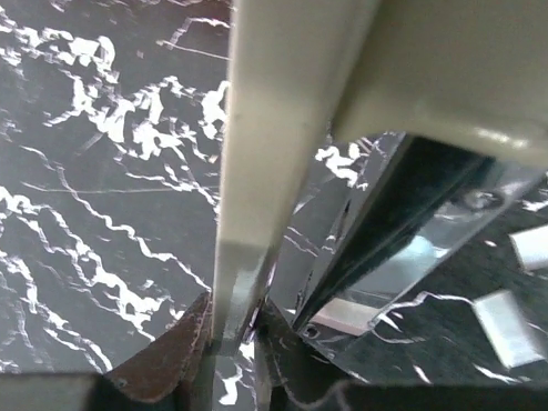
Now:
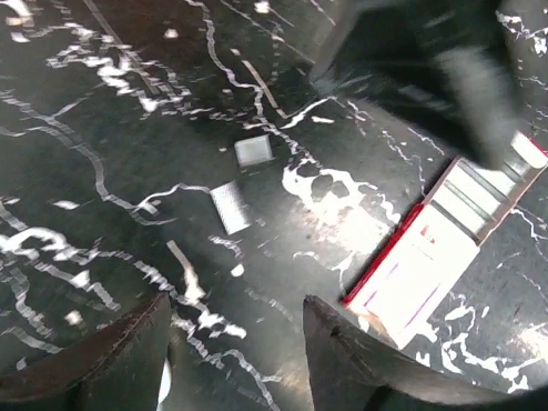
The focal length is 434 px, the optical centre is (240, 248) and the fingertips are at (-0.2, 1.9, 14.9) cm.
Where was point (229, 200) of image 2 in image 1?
[505, 318]
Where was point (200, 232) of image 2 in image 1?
[460, 359]
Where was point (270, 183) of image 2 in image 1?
out of view
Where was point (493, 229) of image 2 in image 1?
out of view
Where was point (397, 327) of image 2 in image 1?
out of view
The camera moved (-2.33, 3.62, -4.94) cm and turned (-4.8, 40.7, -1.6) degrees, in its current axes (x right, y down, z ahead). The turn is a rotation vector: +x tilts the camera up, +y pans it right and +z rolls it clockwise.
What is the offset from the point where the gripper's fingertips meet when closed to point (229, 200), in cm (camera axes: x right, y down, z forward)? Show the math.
Match in image 1: (505, 318)
Lens distortion: small
With the camera's turn undone = (505, 318) rotated by (4.8, -40.7, 1.6) degrees = (167, 275)
Shift in y = 275 - 200 = 75 px
Pixels from centre = 275 - 248 = 27 px
Depth = (focal length * move down - pixels from centre * move ahead) / shift = (434 * 3.62 - 27 * (-4.94)) / 75 = (1571.08 - (-133.38)) / 75 = 1704.46 / 75 = 22.7 cm
Right of the camera = (x - centre x) * depth / focal length = (229 - 240) * 22.7 / 434 = -0.6 cm
Down from the camera = (y - centre y) * depth / focal length = (200 - 248) * 22.7 / 434 = -2.5 cm
Offset = (right, down, depth) - fingertips = (-0.6, -2.5, 22.7) - (-0.2, 1.9, 14.9) = (-0.4, -4.4, 7.8) cm
If I closed now, would that point be between the fingertips? no
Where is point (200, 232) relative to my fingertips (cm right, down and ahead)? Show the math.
Match in image 1: (460, 359)
Lens distortion: small
With the camera's turn undone = (460, 359) rotated by (4.8, -40.7, 1.6) degrees = (130, 314)
Shift in y = 314 - 232 = 82 px
Pixels from centre = 314 - 248 = 66 px
Depth = (focal length * move down - pixels from centre * move ahead) / shift = (434 * 3.62 - 66 * (-4.94)) / 82 = (1571.08 - (-326.04)) / 82 = 1897.12 / 82 = 23.1 cm
Right of the camera = (x - centre x) * depth / focal length = (200 - 240) * 23.1 / 434 = -2.1 cm
Down from the camera = (y - centre y) * depth / focal length = (232 - 248) * 23.1 / 434 = -0.9 cm
Offset = (right, down, depth) - fingertips = (-2.1, -0.9, 23.1) - (-0.2, 1.9, 14.9) = (-1.9, -2.8, 8.2) cm
If I closed now, would that point be between the fingertips? no
